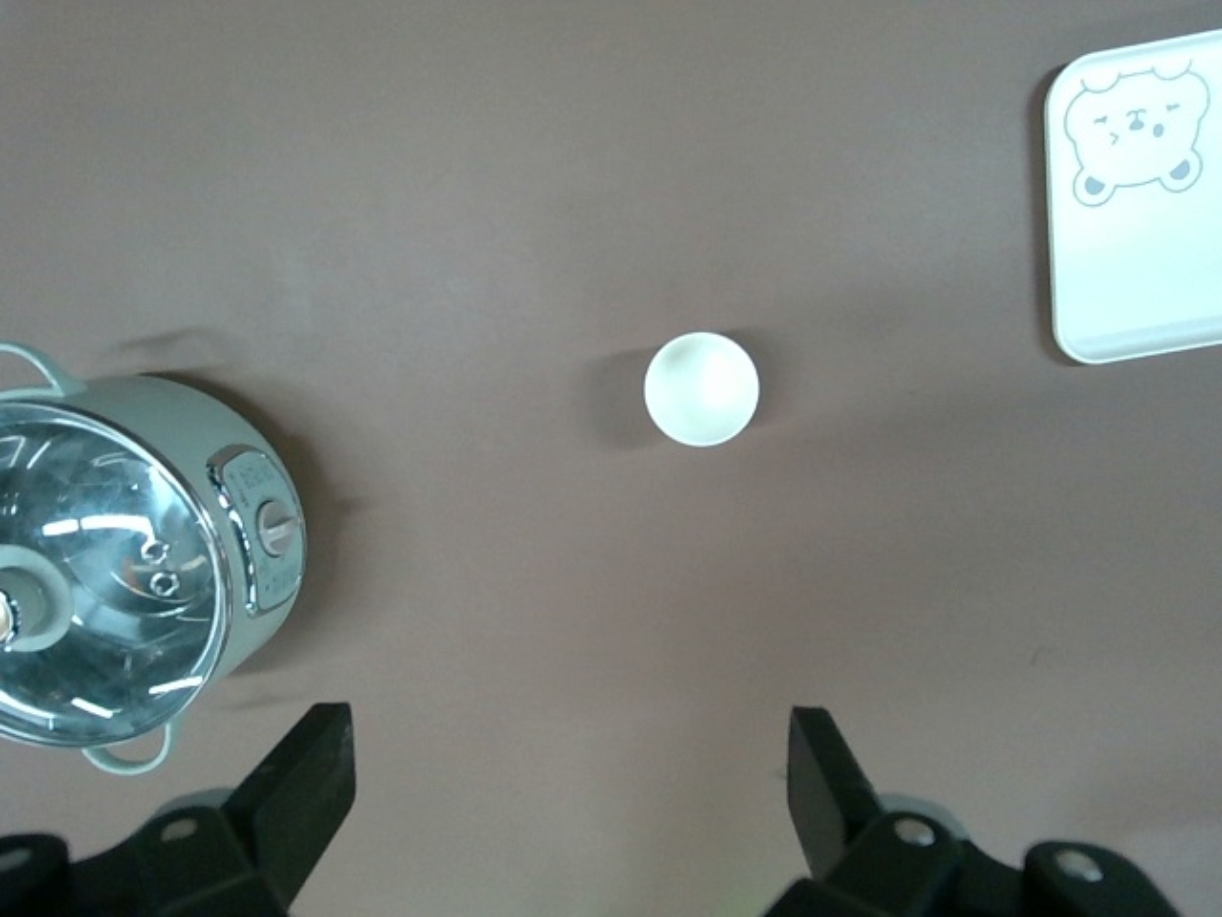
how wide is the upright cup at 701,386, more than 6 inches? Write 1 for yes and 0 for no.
0
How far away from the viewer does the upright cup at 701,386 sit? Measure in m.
Looks like 0.522 metres.
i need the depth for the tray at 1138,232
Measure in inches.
Roughly 21.8 inches.
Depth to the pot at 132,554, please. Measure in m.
Approximately 0.533 metres.
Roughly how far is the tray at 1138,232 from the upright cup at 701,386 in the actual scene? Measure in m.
It comes to 0.357 metres.
